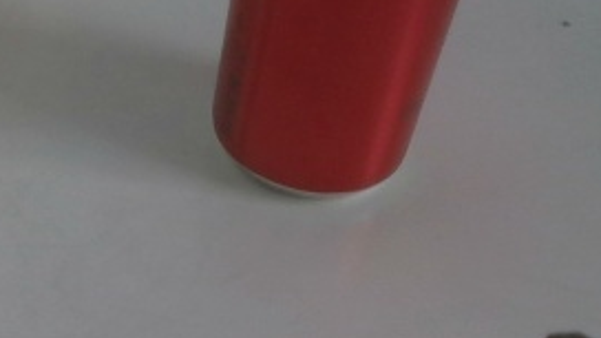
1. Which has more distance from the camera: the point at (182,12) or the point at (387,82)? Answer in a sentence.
That would be the point at (182,12).
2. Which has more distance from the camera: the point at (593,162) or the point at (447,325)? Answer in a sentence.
That would be the point at (593,162).
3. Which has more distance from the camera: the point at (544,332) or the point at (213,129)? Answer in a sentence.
That would be the point at (213,129).
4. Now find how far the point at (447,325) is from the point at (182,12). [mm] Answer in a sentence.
The distance is about 146 mm.
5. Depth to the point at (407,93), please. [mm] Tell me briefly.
Approximately 260 mm.
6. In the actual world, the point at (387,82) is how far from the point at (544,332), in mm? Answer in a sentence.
It comes to 72 mm.
